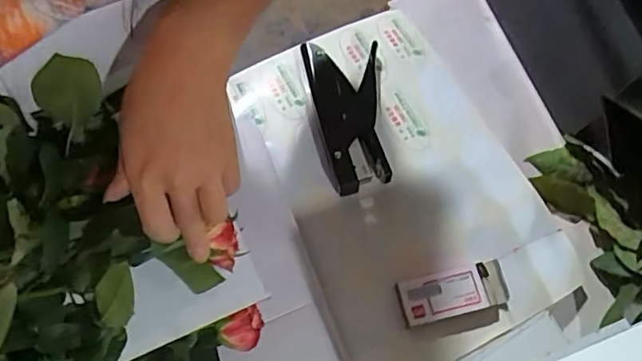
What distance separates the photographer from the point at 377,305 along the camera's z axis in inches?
18.05

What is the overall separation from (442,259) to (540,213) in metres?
0.107

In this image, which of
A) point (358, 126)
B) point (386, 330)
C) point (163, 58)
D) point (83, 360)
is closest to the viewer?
point (163, 58)

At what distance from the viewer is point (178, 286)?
409 millimetres

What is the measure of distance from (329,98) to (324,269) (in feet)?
0.518

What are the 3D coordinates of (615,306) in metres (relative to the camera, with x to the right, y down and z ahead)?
(0.257, 0.110, 0.486)

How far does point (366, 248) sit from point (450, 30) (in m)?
0.261

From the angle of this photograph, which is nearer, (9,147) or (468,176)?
(9,147)

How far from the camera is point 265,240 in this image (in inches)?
18.29

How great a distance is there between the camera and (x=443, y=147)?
51.9 cm

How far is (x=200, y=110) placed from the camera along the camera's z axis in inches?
12.56

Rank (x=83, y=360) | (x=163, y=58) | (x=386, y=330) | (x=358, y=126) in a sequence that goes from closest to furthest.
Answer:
(x=163, y=58) < (x=83, y=360) < (x=386, y=330) < (x=358, y=126)

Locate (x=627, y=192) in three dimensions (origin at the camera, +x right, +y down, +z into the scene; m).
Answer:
(0.269, 0.011, 0.489)

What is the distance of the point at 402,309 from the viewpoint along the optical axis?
0.456 metres

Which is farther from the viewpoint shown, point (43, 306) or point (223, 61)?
point (43, 306)

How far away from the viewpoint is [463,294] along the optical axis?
459 mm

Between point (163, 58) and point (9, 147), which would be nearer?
point (163, 58)

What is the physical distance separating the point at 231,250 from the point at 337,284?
0.335 ft

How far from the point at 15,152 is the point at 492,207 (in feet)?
1.256

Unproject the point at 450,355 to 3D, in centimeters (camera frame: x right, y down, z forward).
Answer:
(10.4, 13.9, 44.5)

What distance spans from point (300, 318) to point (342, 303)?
37mm

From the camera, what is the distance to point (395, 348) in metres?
0.445

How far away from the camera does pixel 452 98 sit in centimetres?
54.6
